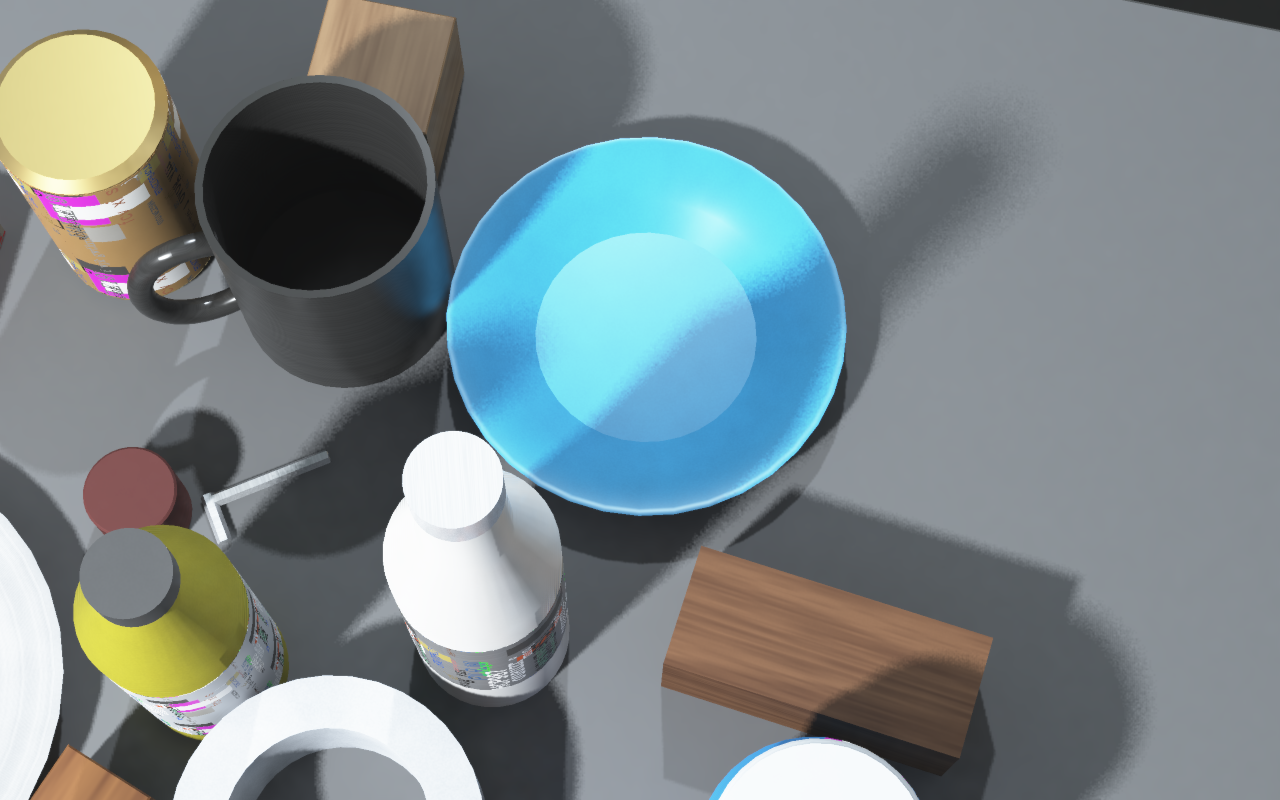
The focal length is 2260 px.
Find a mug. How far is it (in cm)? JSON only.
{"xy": [317, 224], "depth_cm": 93.6}
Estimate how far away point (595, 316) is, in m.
0.925
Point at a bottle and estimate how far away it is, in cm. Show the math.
Location: (477, 573)
Opposite edges: (387, 579), (562, 558)
Apparent size = sqrt((562 - 387)^2 + (579 - 558)^2) = 176 px
True size ≈ 5.8 cm
Distance from the camera = focal length * true size / apparent size = 2260 * 5.8 / 176 = 74.5 cm
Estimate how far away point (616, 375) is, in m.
0.918
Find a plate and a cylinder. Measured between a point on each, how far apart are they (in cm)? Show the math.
Plate: pixel (646, 326), depth ≈ 92.4 cm
Cylinder: pixel (135, 492), depth ≈ 87.0 cm
Difference across the image ≈ 20.8 cm
Depth difference = 92.4 - 87.0 = 5.4 cm
Distance = sqrt(difference across the image^2 + depth difference^2) = sqrt(20.8^2 + 5.4^2) = 21.5 cm
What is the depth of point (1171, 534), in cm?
90.5
